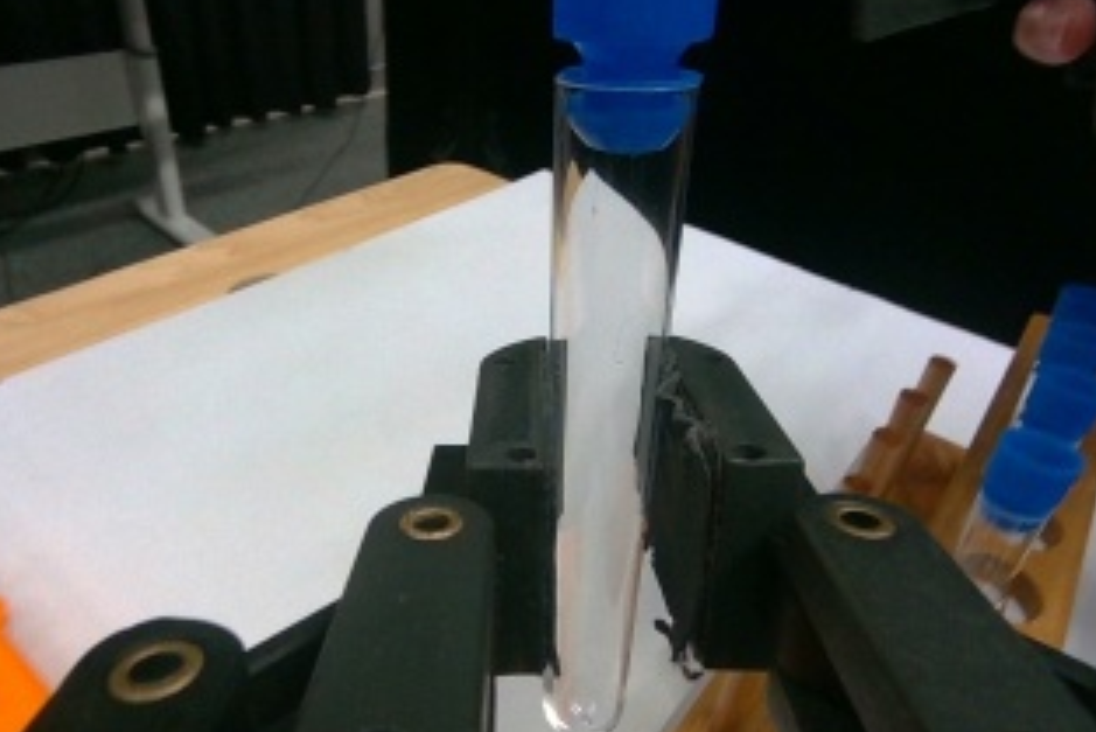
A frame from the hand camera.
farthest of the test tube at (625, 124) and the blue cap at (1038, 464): the blue cap
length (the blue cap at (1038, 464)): 23 mm
